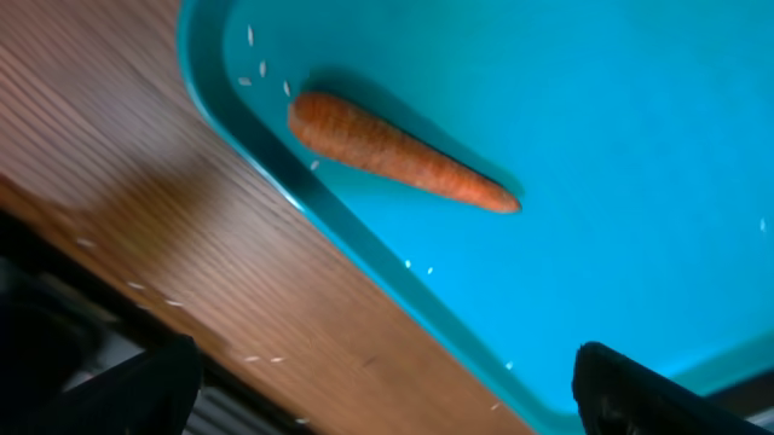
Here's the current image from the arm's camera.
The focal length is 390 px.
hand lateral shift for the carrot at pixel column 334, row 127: Left 24 millimetres
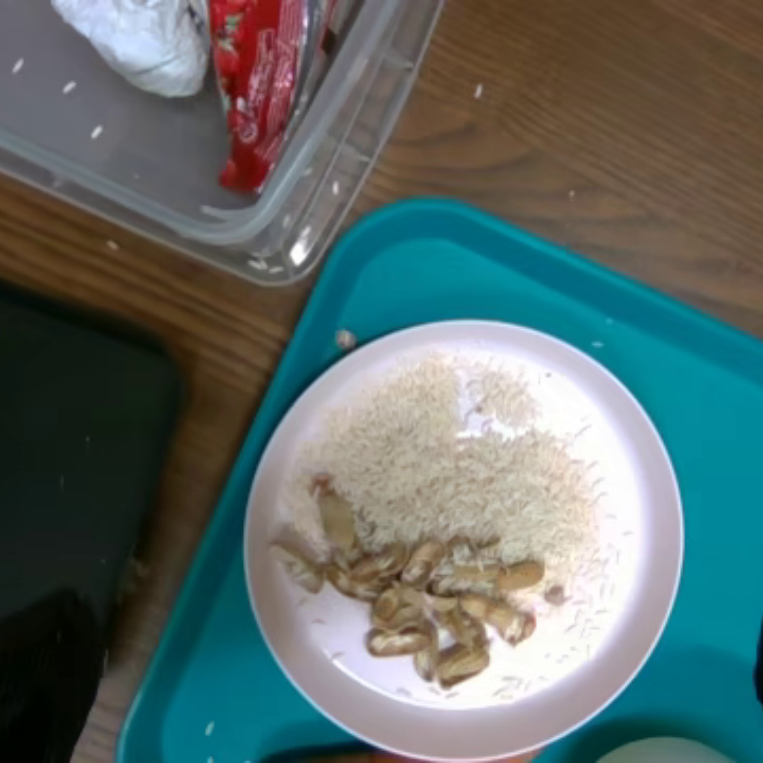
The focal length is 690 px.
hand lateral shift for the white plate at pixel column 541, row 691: Right 49 millimetres
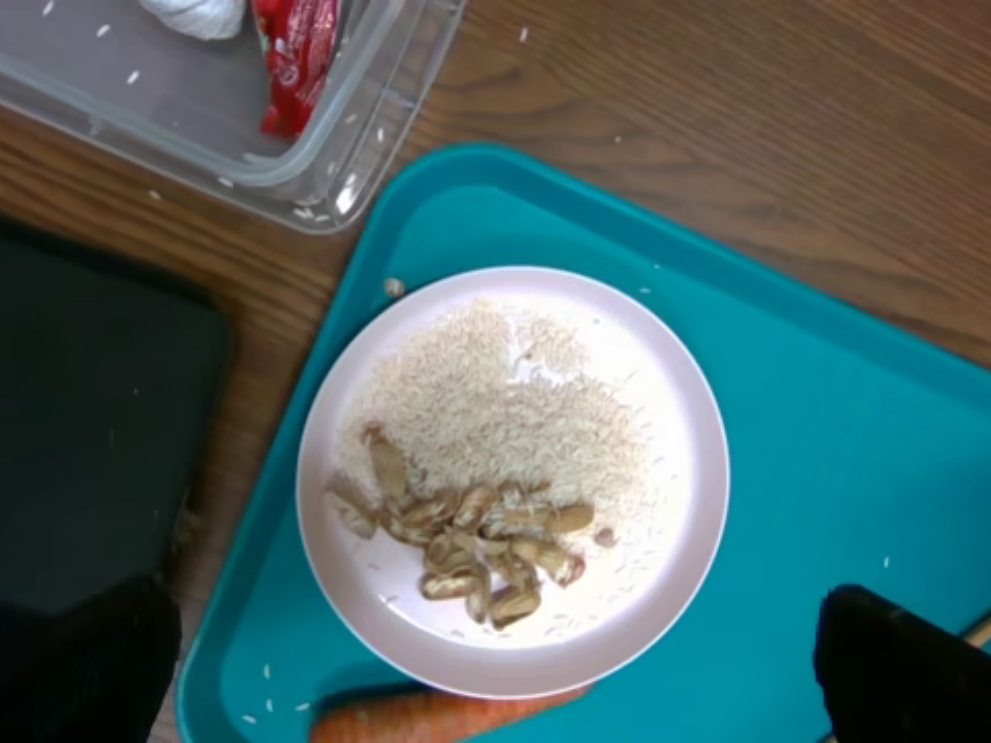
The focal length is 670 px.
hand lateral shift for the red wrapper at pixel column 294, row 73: Left 76 millimetres
